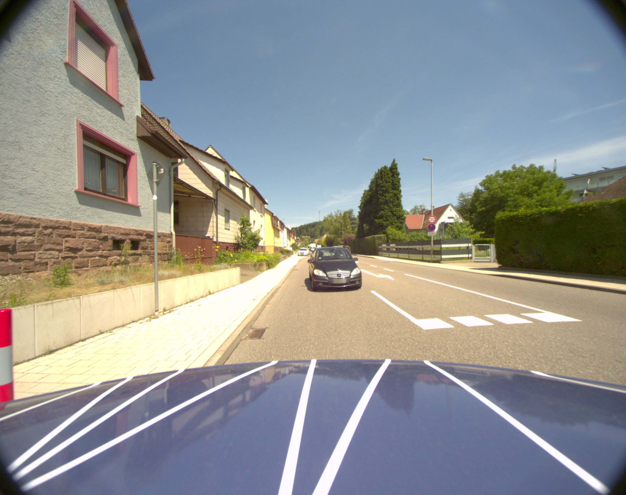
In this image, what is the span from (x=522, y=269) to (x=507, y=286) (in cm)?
356

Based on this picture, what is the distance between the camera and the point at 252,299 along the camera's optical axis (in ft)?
22.6

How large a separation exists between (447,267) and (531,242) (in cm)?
534

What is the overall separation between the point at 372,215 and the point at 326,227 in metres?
44.9

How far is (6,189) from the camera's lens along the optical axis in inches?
159

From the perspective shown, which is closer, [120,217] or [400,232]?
[120,217]

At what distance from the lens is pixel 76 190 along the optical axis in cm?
524

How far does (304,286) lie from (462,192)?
8712cm

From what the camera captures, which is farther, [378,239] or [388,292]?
[378,239]

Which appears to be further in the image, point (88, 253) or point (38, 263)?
point (88, 253)

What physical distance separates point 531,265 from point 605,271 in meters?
2.37

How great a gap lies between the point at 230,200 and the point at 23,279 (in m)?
12.4

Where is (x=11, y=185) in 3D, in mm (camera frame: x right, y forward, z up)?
(-5658, 4106, 1209)

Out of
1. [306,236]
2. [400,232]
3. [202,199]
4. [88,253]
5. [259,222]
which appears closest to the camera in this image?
[88,253]

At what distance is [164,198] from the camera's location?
855 centimetres

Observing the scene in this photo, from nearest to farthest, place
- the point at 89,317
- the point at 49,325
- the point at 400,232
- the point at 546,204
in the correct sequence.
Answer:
the point at 49,325, the point at 89,317, the point at 400,232, the point at 546,204

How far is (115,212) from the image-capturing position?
633 cm

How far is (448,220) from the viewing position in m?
42.5

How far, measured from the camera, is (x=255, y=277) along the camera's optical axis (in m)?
11.9

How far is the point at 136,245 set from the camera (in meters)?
7.11

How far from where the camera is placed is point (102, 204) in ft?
19.5

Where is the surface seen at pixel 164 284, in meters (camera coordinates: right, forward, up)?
(-3.61, 5.28, -0.83)

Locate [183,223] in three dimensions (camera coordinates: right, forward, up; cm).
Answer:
(-758, 1277, 154)
